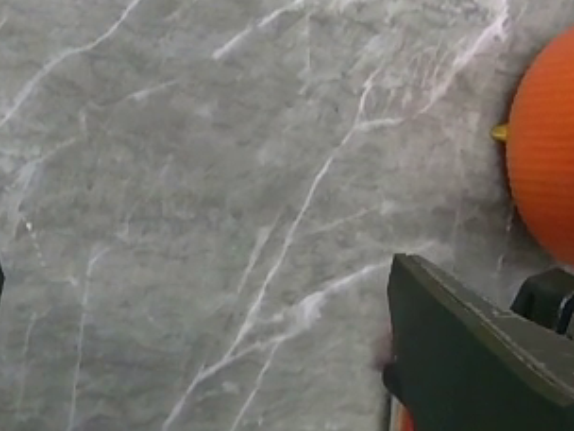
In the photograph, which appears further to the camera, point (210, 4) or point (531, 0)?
point (531, 0)

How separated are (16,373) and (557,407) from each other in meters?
0.272

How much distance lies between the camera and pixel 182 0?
33.7 cm

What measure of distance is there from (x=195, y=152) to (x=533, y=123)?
0.175 m

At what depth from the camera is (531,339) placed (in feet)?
0.336

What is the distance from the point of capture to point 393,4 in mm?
392

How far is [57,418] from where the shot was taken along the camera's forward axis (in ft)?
1.034

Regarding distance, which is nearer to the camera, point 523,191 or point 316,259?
point 316,259

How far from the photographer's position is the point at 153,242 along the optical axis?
0.333 metres

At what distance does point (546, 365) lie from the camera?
0.304 ft

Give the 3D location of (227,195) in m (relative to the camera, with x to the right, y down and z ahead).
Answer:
(-0.029, -0.010, 0.350)

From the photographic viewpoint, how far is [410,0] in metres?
0.397

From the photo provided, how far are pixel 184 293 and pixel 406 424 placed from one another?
13.1 cm

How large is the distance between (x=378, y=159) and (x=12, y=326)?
0.198m

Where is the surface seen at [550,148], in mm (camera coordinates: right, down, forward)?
(129, -33, 376)

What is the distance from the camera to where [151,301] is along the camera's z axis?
13.15 inches

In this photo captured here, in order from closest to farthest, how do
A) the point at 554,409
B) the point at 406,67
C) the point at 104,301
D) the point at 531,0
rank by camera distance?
1. the point at 554,409
2. the point at 104,301
3. the point at 406,67
4. the point at 531,0

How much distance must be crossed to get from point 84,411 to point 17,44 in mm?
161

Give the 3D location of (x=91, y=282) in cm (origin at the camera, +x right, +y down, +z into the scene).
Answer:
(-8.6, 2.9, 32.1)

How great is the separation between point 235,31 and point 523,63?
18.2 centimetres

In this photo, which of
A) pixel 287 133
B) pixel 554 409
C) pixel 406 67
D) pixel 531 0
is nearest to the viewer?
pixel 554 409

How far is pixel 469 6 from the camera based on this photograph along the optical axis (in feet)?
1.364

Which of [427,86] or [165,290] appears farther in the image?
[427,86]
